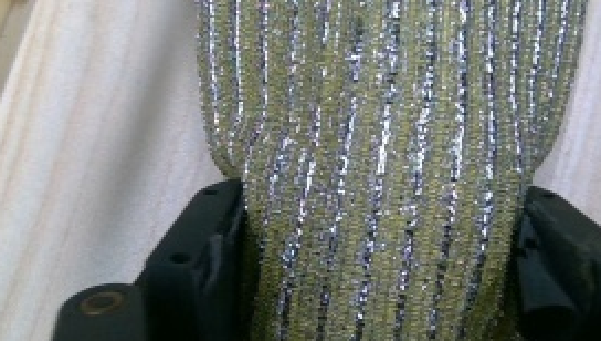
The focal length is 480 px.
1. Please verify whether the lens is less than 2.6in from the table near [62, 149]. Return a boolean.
False
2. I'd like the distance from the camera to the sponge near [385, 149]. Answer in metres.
0.079m.
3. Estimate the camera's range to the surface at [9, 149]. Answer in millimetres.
123mm.
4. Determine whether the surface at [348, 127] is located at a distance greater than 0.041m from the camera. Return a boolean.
True
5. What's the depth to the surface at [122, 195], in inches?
4.7in.
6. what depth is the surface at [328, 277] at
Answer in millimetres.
80mm.
